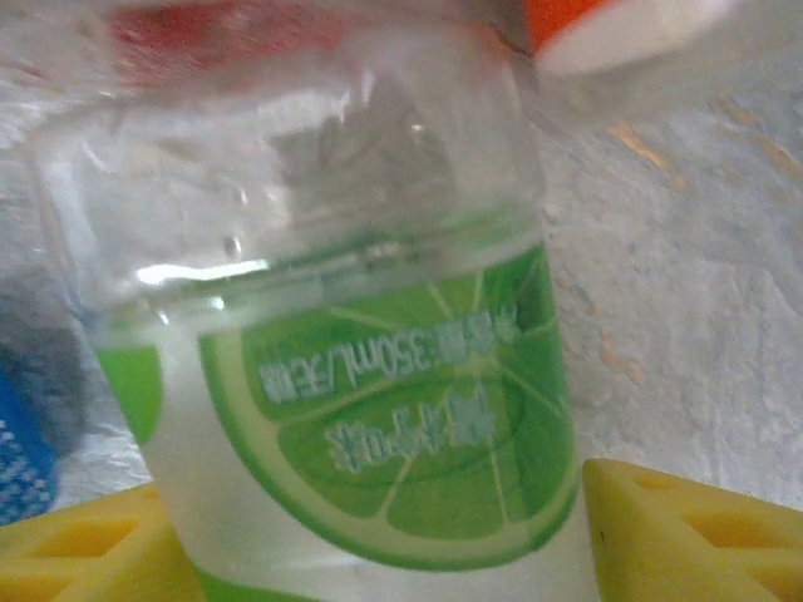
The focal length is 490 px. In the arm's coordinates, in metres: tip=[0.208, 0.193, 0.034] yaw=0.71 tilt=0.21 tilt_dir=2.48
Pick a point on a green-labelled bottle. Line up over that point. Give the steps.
Green-labelled bottle: pixel (378, 439)
Spot straight below the gripper: (411, 430)
Offset right in the image ≈ -0.002 m
Offset up in the image ≈ 0.028 m
Image right, in the arm's axes = (cos(yaw), sin(yaw)) = (cos(0.71), sin(0.71)) = (0.758, 0.652)
Image up, in the arm's axes = (-sin(yaw), cos(yaw)) = (-0.652, 0.758)
Move = offset right * image right + offset up * image up = -0.002 * (0.758, 0.652) + 0.028 * (-0.652, 0.758) = (-0.020, 0.020) m
Target = tip + move = (0.208, 0.193) + (-0.020, 0.020) = (0.188, 0.213) m
Distance to move = sqrt((-0.020)^2 + 0.020^2) = 0.028 m
Lined up to begin with (within 0.02 m)? 0.028 >= 0.02, so no
